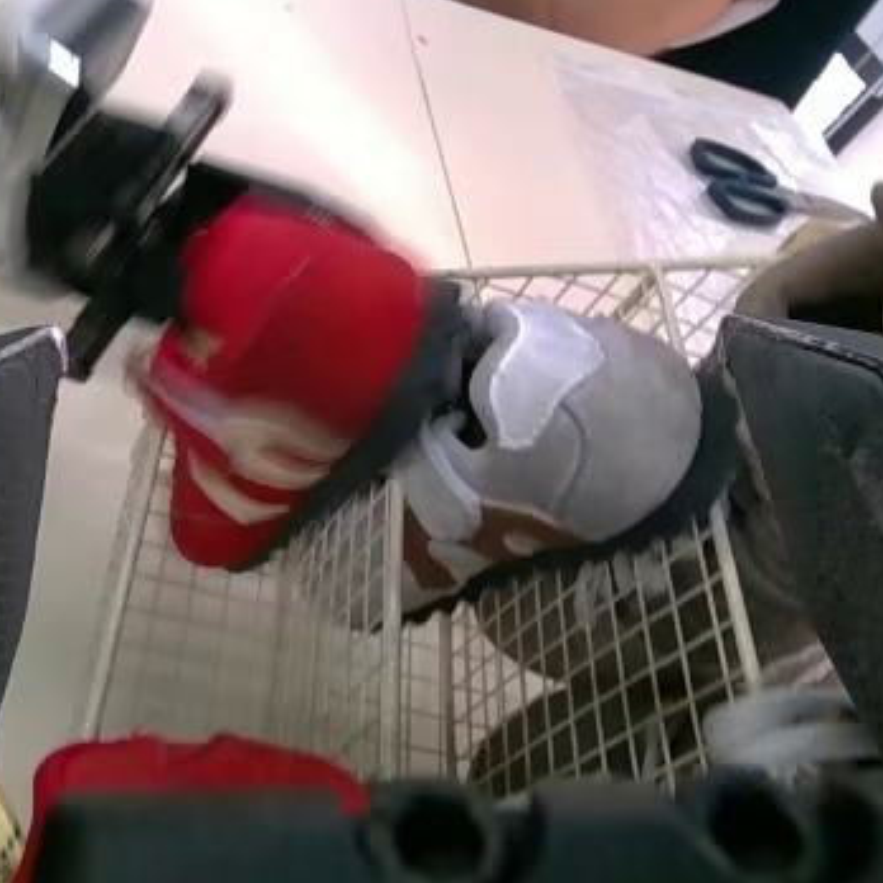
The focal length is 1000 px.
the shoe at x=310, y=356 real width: 3 inches
